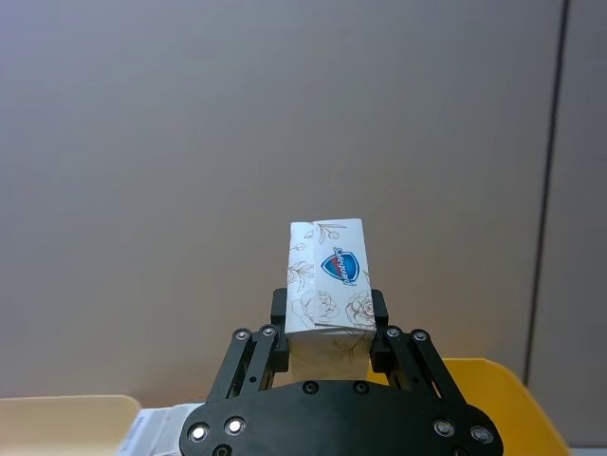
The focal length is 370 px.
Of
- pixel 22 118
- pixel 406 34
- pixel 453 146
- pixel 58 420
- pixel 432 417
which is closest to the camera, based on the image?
pixel 432 417

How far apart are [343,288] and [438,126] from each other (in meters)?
0.213

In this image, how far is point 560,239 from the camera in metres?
0.333

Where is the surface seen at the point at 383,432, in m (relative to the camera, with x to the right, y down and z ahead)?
(0.023, 0.060, 0.108)

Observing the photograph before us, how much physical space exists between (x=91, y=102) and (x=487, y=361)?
452mm

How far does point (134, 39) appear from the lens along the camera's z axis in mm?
306

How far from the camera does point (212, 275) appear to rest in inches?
14.75

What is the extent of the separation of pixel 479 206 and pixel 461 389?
0.199 metres

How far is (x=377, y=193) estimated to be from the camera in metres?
0.333

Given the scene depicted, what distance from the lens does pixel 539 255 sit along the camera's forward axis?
339 mm

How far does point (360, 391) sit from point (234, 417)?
4.1 cm

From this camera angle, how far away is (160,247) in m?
0.368

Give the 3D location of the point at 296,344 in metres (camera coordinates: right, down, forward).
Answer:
(-0.004, 0.046, 0.148)

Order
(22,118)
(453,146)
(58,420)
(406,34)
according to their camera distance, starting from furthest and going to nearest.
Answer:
(58,420)
(22,118)
(453,146)
(406,34)

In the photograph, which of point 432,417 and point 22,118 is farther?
point 22,118

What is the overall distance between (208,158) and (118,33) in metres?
0.123

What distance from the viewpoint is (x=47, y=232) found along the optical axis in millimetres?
371

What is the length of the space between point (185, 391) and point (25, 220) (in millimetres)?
249

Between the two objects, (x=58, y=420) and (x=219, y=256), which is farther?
(x=58, y=420)

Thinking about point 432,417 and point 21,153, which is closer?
point 432,417

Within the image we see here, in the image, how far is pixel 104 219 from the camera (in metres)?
0.363

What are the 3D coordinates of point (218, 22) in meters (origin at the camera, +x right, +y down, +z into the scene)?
(-0.069, -0.165, 0.297)

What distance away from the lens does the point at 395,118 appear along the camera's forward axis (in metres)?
0.310
